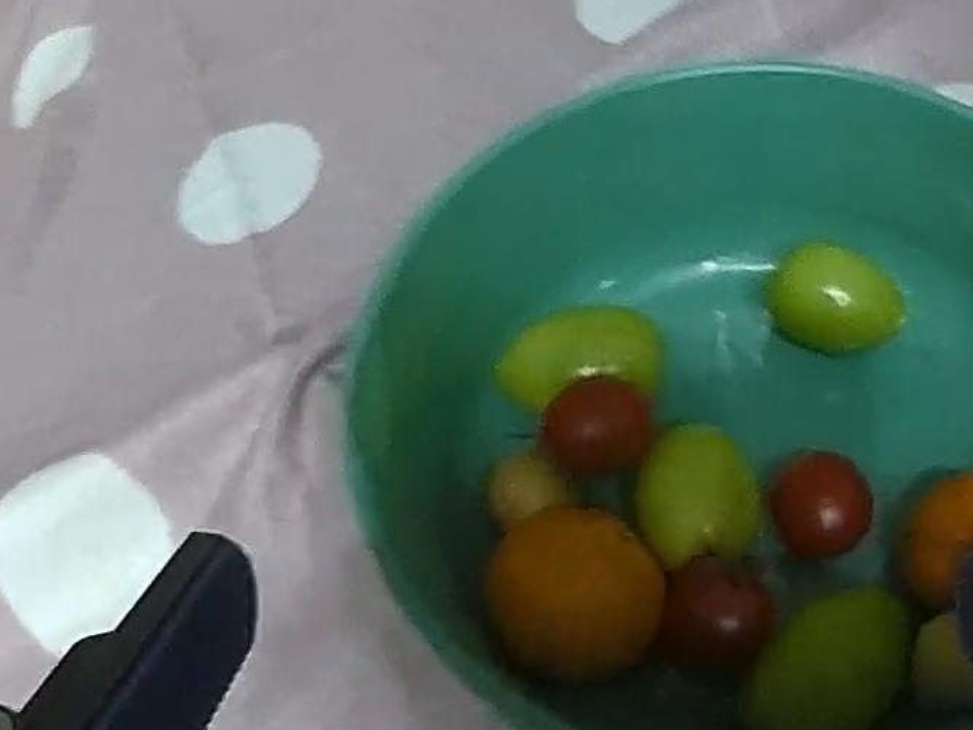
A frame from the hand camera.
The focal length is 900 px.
Q1. Any idea how wide the small red tomato at column 823, row 503 is? Report lengths in centimetres.
A1. 2.8 centimeters.

Q2. Guess how far the dark red tomato at column 718, row 622 is from the lens. Report lengths in centimetres.
A2. 20.5 centimeters.

Q3. How far apart, point to point, are the dark red tomato at column 718, row 622 and the small red tomato at column 823, row 503? Report lengths in centimetres.
A3. 4.7 centimeters.

